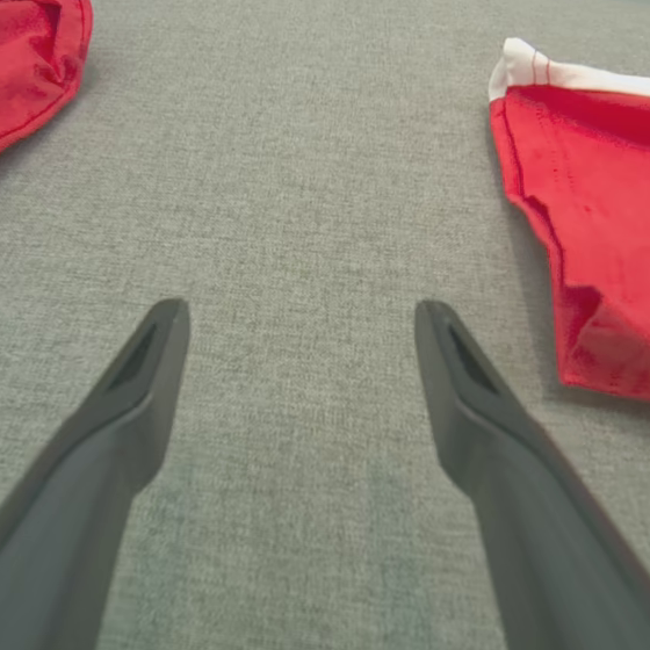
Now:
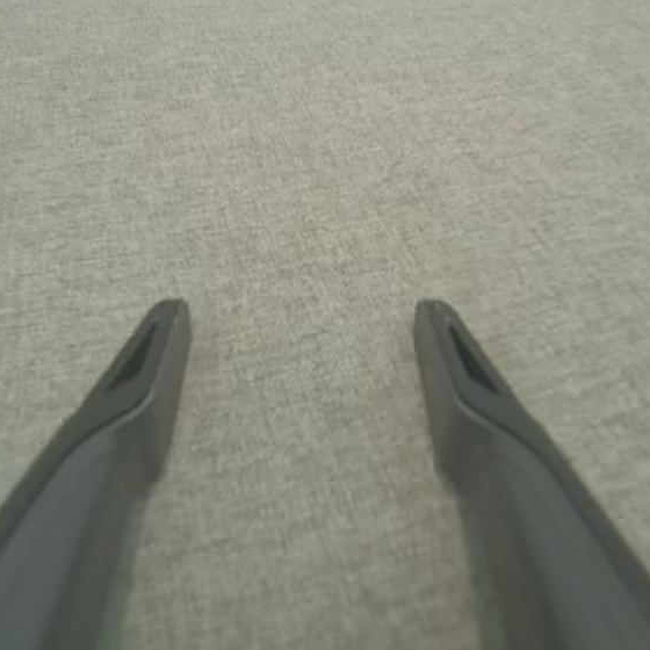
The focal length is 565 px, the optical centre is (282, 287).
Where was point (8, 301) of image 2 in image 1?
[456, 129]
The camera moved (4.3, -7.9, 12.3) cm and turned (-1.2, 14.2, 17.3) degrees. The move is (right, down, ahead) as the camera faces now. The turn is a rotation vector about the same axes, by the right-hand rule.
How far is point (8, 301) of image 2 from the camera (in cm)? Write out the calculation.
In image 1: (456, 129)
Lens distortion: small
Corrected for the turn = (456, 129) rotated by (1.2, -14.2, -17.3) degrees = (259, 99)
Disparity in x = 259 − 8 = 251 px
Pixels from centre = 259 − 282 = -23 px
Depth = (focal length × move right − pixels from centre × move ahead) ÷ disparity = (565 × 4.3 − (-23) × 12.3) ÷ 251 = (2429.5 − (-282.9)) ÷ 251 = 2712.4 ÷ 251 = 10.8 cm
